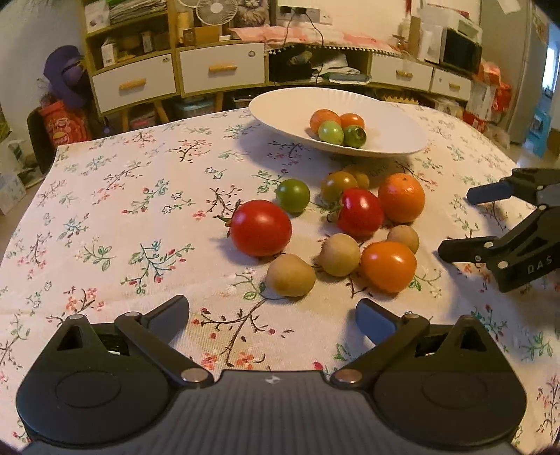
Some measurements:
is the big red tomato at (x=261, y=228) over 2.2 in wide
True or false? false
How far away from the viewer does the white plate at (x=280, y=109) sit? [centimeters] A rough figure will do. 30 cm
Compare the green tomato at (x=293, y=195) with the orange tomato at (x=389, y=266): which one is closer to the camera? the orange tomato
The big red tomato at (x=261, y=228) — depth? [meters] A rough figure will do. 0.16 m
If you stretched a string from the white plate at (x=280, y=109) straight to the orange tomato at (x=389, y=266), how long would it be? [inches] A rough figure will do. 10 in
